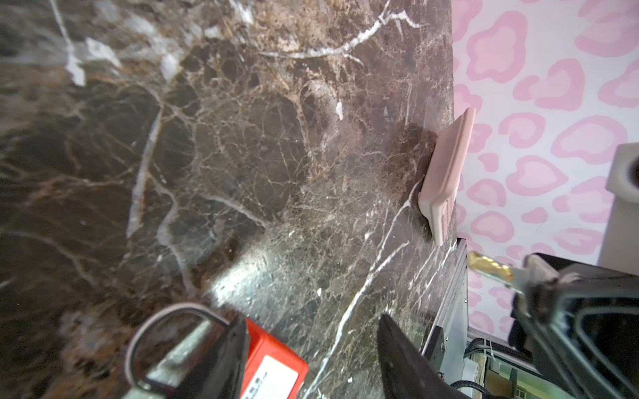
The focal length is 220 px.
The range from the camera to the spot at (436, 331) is 0.377 m.
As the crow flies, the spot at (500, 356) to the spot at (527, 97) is 0.573 m.
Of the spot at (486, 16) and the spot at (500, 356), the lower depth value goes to the spot at (486, 16).
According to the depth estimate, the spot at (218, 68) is 0.097 m from the camera.
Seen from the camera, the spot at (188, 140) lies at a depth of 0.091 m.
